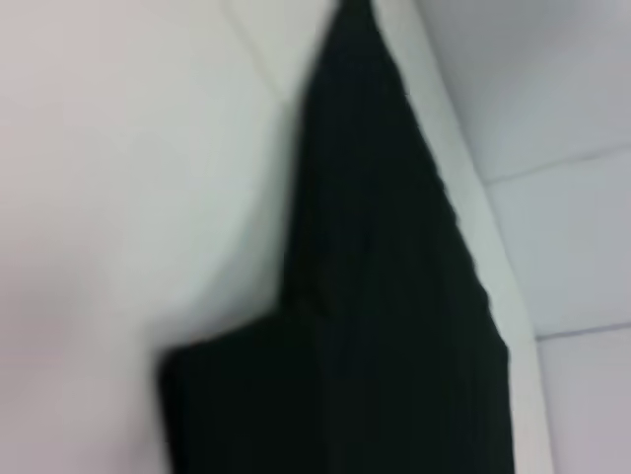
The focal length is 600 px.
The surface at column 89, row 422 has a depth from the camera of 6.4 in.
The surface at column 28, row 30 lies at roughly 6.9 in from the camera.
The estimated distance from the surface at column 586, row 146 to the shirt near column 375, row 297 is 27.2 in.
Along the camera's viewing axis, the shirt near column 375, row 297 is 15.0 in out.
